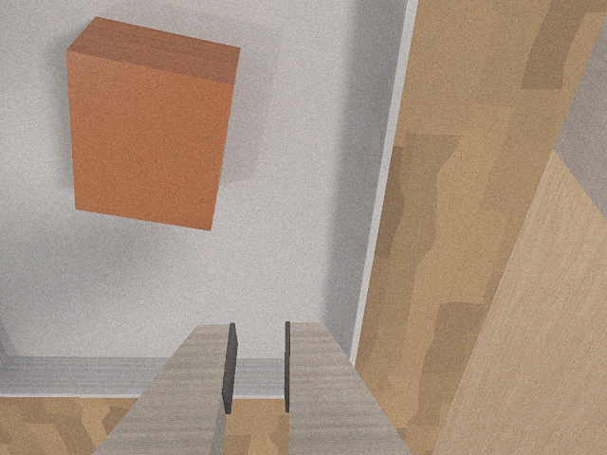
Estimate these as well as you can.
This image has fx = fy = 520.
> How far from the camera would you say the tray at x=270, y=210 is in centimeters? Roughly is fine. Return JSON.
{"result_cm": 21}
> What distance separates the point at x=517, y=285 from the camera in centimeters? Roughly is fine. Return JSON.
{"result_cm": 123}
> Does the gap between the lens and the block at x=149, y=121 exceed 8.6 cm? Return JSON.
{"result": true}
> What's the depth of the point at x=385, y=331 in this frame in centimeters? Roughly is fine. Return JSON.
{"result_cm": 27}
> How far off is the point at x=532, y=207 from whoever took this picture in centimeters? Roughly is fine. Return JSON.
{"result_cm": 108}
